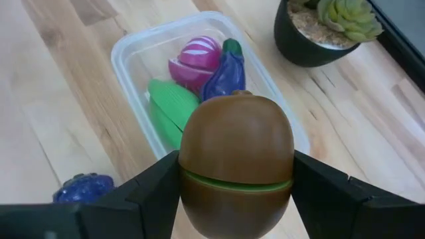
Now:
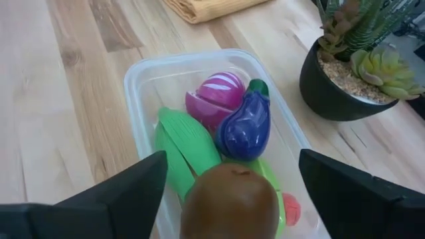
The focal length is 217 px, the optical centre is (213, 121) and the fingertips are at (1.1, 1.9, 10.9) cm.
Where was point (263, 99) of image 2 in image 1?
[236, 58]
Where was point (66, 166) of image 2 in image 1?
[77, 140]
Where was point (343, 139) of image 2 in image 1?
[315, 82]
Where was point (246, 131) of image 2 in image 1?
[225, 90]
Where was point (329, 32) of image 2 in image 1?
out of view
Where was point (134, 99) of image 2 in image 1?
[123, 74]
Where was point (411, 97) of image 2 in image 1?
[369, 39]
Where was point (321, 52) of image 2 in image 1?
[290, 3]
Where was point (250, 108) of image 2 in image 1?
[226, 68]
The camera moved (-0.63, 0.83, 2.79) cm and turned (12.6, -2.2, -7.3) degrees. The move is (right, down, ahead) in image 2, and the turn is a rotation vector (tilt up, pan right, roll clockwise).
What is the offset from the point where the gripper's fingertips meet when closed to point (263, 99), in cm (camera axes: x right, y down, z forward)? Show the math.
Same point in image 1: (236, 58)
Lens distortion: small
Without the rotation = (236, 58) rotated by (-12.6, 2.2, 7.3) degrees = (248, 111)
Shift in x = 248 - 263 = -15 px
Pixels from centre = 248 - 213 = 35 px
Depth = (focal length · move right - pixels from centre · move ahead) / shift = (217 · (-0.63) - 35 · 2.79) / (-15) = (-136.71 - 97.65) / (-15) = -234.36 / (-15) = 15.6 cm
Right of the camera = (x - centre x) · depth / focal length = (263 - 213) · 15.6 / 217 = 3.6 cm
Down from the camera = (y - centre y) · depth / focal length = (99 - 121) · 15.6 / 217 = -1.6 cm
From the fingertips = (right, down, depth) - fingertips = (3.6, -1.6, 15.6) - (1.1, 1.9, 10.9) = (2.5, -3.5, 4.7) cm
Would the fingertips close on that exact spot? no
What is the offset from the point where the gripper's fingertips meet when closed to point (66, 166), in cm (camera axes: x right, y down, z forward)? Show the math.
Same point in image 1: (77, 140)
Lens distortion: small
Without the rotation = (77, 140) rotated by (-12.6, 2.2, 7.3) degrees = (79, 171)
Shift in x = 79 - 66 = 13 px
Pixels from centre = 79 - 213 = -134 px
Depth = (focal length · move right - pixels from centre · move ahead) / shift = (217 · (-0.63) - (-134) · 2.79) / 13 = (-136.71 - (-373.86)) / 13 = 237.15 / 13 = 18.2 cm
Right of the camera ≈ -12.5 cm
Down from the camera ≈ 3.9 cm
From the fingertips = (right, down, depth) - fingertips = (-12.5, 3.9, 18.2) - (1.1, 1.9, 10.9) = (-13.6, 2.0, 7.3) cm
Would the fingertips close on that exact spot? no
